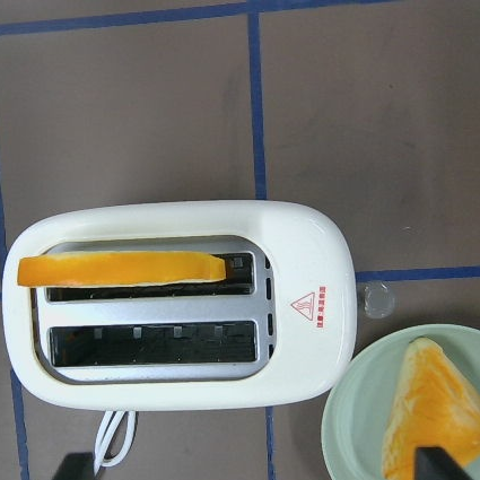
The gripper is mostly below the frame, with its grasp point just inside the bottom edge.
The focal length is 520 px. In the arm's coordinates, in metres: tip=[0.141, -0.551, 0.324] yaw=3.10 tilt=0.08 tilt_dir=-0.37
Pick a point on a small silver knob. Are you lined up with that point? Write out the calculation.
Small silver knob: at (374, 300)
Going straight down, the gripper lands at: (252, 347)
Gap right in the picture: about 0.078 m
Gap up in the picture: about 0.026 m
Picture right, in the arm's axes = (cos(yaw), sin(yaw)) = (cos(3.10), sin(3.10)) = (-0.999, 0.042)
Picture up, in the arm's axes = (-sin(yaw), cos(yaw)) = (-0.042, -0.999)
Move = gap right * picture right + gap up * picture up = 0.078 * (-0.999, 0.042) + 0.026 * (-0.042, -0.999) = (-0.079, -0.023) m
New position = tip + move = (0.141, -0.551) + (-0.079, -0.023) = (0.062, -0.574) m
Length of the move = sqrt((-0.079)^2 + (-0.023)^2) = 0.082 m
Lined up (within 0.02 m)? 0.082 >= 0.02, so no
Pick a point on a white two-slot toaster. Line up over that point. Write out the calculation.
White two-slot toaster: at (300, 351)
Going straight down, the gripper lands at: (252, 347)
Gap right in the picture: about 0.029 m
Gap up in the picture: about -0.001 m
Picture right, in the arm's axes = (cos(yaw), sin(yaw)) = (cos(3.10), sin(3.10)) = (-0.999, 0.042)
Picture up, in the arm's axes = (-sin(yaw), cos(yaw)) = (-0.042, -0.999)
Move = gap right * picture right + gap up * picture up = 0.029 * (-0.999, 0.042) + (-0.001) * (-0.042, -0.999) = (-0.029, 0.002) m
New position = tip + move = (0.141, -0.551) + (-0.029, 0.002) = (0.112, -0.549) m
Length of the move = sqrt((-0.029)^2 + 0.002^2) = 0.029 m
Already lined up (within 0.02 m)? 0.029 >= 0.02, so no
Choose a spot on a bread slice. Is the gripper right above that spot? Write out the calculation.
Bread slice: at (120, 270)
Going straight down, the gripper lands at: (252, 347)
Gap right in the picture: about -0.055 m
Gap up in the picture: about 0.056 m
Picture right, in the arm's axes = (cos(yaw), sin(yaw)) = (cos(3.10), sin(3.10)) = (-0.999, 0.042)
Picture up, in the arm's axes = (-sin(yaw), cos(yaw)) = (-0.042, -0.999)
Move = gap right * picture right + gap up * picture up = -0.055 * (-0.999, 0.042) + 0.056 * (-0.042, -0.999) = (0.053, -0.058) m
New position = tip + move = (0.141, -0.551) + (0.053, -0.058) = (0.194, -0.609) m
Length of the move = sqrt(0.053^2 + (-0.058)^2) = 0.079 m
Lined up (within 0.02 m)? 0.079 >= 0.02, so no
